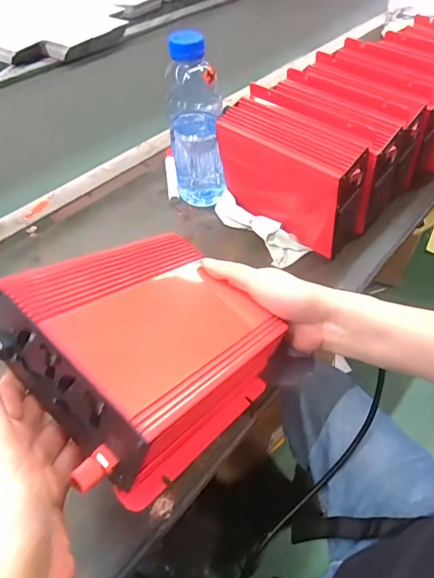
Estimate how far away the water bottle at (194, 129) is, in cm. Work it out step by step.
Edge pixels: (190, 29), (201, 208)
Actual span ~ 23.1 cm
Span in the image = sqrt((201 - 190)**2 + (208 - 29)**2) = 179 px
Focal length ~ 430 px
Depth = focal length * actual span / span in the image = 430 * 23.1 / 179 = 55.5 cm
